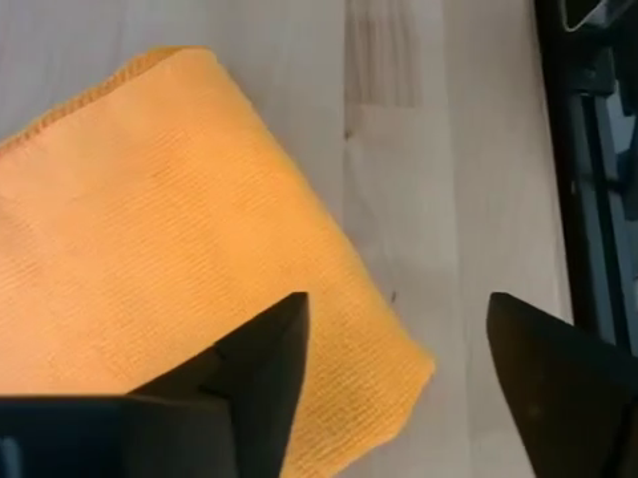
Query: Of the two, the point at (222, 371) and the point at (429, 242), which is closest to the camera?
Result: the point at (222, 371)
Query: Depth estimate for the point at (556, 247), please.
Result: 6.9 inches
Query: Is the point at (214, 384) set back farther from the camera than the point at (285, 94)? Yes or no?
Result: no
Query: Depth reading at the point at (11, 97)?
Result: 7.1 inches
